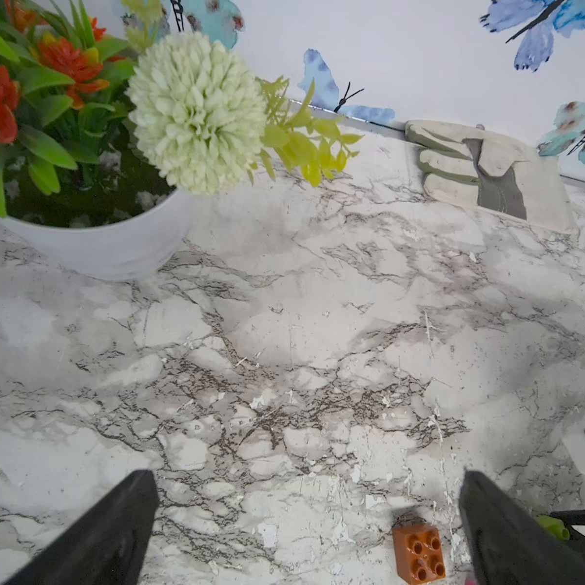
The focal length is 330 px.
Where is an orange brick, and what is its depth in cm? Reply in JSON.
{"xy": [417, 541], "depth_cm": 25.6}
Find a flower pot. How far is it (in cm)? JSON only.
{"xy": [121, 250], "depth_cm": 19.4}
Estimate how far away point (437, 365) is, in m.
0.336
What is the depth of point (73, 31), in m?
0.149
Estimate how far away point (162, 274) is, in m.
0.286
